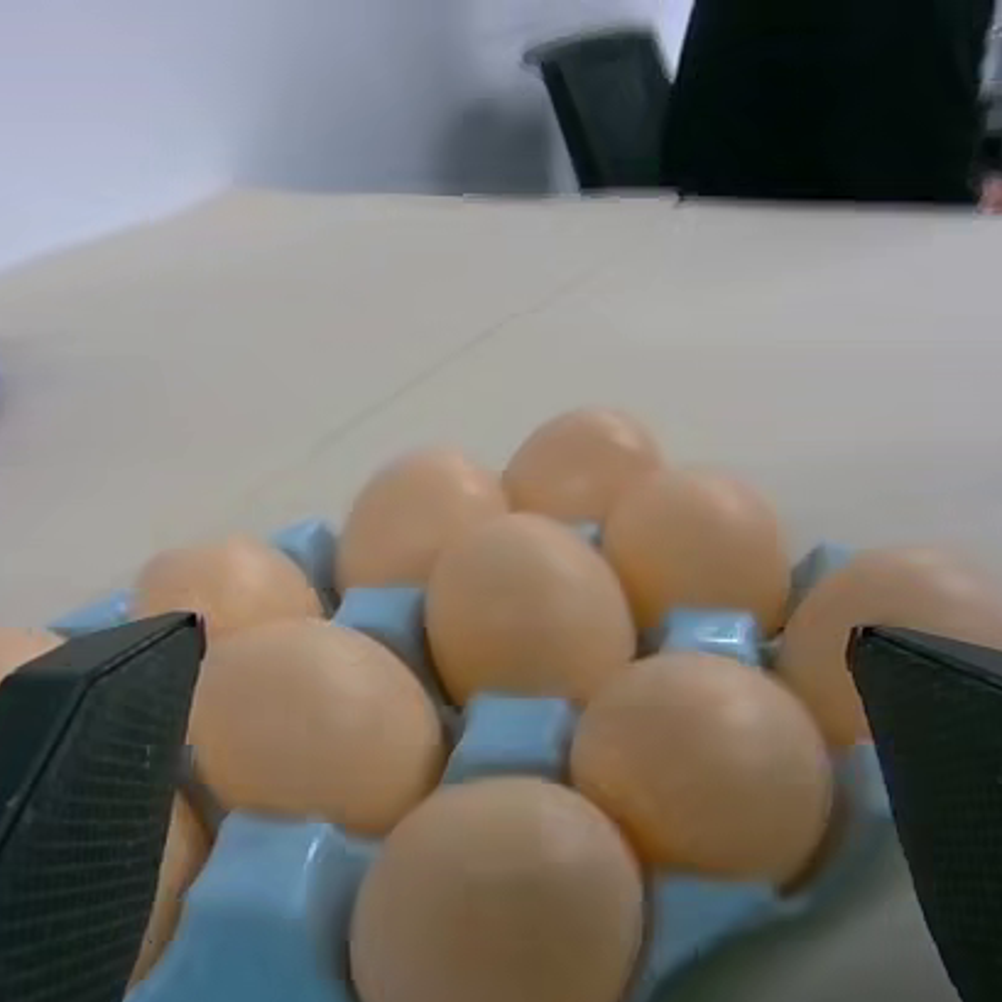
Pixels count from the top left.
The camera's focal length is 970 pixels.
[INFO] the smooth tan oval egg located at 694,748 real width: 4 centimeters
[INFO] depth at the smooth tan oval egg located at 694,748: 15 centimeters
